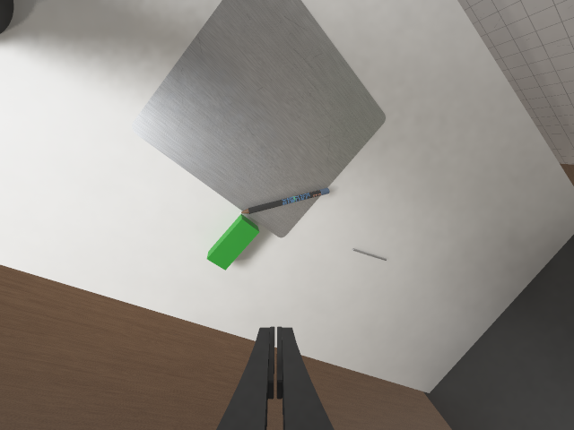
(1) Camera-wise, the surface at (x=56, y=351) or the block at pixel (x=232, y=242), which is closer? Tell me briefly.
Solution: Closer: the block at pixel (x=232, y=242)
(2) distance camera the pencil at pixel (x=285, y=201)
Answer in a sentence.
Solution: Its depth is about 12.8 inches.
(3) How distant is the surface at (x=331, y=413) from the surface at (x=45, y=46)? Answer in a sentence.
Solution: It comes to 114.7 inches.
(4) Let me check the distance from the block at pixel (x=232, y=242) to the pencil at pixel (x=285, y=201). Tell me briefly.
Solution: approx 3.9 inches
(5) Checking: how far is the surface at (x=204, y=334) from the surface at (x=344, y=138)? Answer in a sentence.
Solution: My estimate is 63.7 inches.
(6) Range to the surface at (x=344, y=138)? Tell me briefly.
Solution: Roughly 12.8 inches from the viewpoint.
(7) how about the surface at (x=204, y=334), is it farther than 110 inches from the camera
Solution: No.
